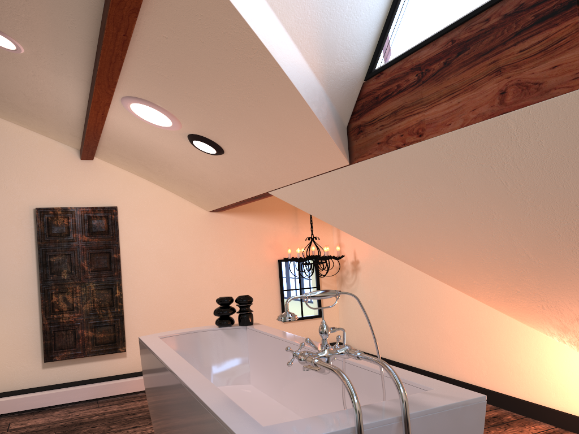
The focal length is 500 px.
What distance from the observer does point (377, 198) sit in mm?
2487

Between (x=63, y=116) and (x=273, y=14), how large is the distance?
7.32 feet

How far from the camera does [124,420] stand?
3.60 meters

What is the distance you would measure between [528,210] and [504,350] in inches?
73.2

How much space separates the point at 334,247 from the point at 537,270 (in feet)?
11.1

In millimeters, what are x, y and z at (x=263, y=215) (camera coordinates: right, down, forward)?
(-259, -216, 5044)

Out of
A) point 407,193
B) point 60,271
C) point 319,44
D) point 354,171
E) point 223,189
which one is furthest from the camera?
point 60,271

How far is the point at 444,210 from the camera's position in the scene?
2.17 metres

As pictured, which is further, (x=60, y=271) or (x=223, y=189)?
(x=60, y=271)

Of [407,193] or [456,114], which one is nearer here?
[456,114]

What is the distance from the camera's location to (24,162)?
4.19 metres

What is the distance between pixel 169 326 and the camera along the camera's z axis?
15.1 feet

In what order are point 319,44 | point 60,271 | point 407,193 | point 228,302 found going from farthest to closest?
point 60,271 > point 228,302 > point 407,193 > point 319,44

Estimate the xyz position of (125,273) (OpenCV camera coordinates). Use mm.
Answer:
(-1461, 323, 4471)

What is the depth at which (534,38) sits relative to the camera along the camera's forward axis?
1.51 metres

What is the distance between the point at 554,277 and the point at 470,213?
405 mm

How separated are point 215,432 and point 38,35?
1989 millimetres

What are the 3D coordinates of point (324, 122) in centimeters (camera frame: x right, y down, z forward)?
(15, -50, 222)

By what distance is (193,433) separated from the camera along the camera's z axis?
6.34 feet

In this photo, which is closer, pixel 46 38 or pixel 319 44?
pixel 319 44

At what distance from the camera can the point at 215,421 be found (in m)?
1.61

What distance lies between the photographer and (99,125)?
3.29 m

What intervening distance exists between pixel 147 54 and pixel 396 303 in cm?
306
